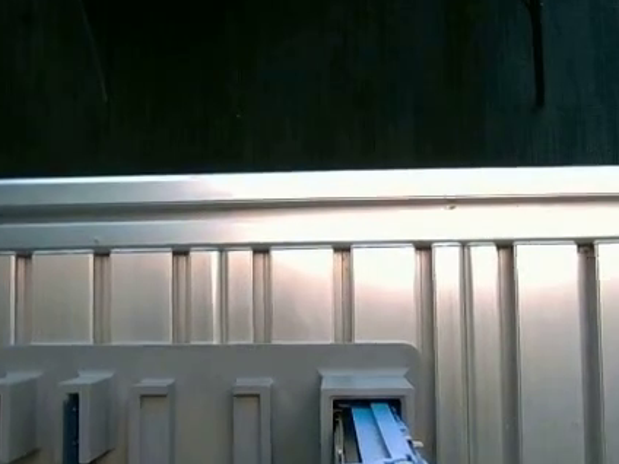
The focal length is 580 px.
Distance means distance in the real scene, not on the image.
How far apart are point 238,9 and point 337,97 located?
0.841 feet

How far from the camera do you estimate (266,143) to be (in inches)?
43.19

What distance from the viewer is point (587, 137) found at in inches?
42.11

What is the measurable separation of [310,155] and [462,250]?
826mm

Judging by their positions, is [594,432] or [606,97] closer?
[594,432]

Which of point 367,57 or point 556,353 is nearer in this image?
point 556,353

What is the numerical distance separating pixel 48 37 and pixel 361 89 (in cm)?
61.5

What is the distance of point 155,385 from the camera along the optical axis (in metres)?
0.263

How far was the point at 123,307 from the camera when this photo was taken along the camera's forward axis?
0.283m

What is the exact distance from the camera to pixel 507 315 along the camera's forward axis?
0.276m

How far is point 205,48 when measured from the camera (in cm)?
112.4

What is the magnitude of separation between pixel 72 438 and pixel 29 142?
1020mm

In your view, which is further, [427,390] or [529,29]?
[529,29]

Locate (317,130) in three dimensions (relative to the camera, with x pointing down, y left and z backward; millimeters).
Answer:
(-189, -16, -1094)

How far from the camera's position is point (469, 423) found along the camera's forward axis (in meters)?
0.271

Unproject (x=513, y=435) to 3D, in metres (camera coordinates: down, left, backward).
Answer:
(0.098, -0.098, -0.269)

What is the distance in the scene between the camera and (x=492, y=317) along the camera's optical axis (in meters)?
0.276
